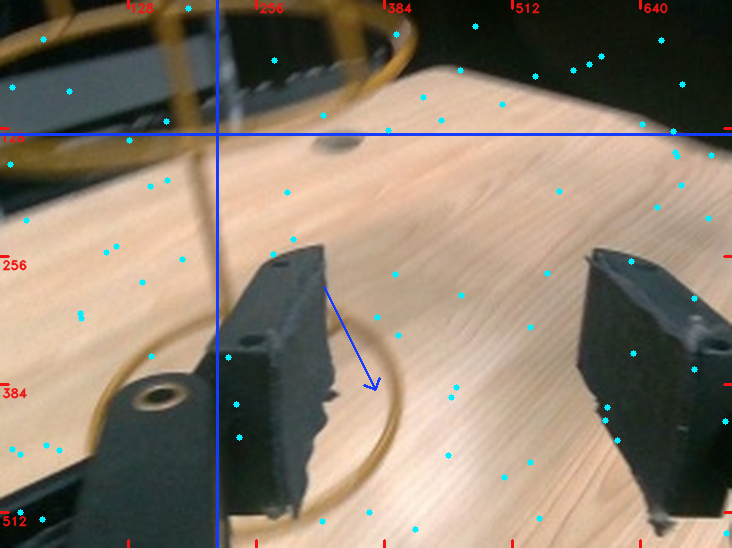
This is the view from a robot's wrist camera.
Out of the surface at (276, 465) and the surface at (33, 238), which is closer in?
Should be the surface at (276, 465).

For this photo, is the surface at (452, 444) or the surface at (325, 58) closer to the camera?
Closer: the surface at (452, 444)

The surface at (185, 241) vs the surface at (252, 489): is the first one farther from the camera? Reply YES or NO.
YES.

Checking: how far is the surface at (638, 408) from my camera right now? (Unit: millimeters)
Close to 82 millimetres.

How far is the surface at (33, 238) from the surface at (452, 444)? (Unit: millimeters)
Estimated: 373 millimetres.

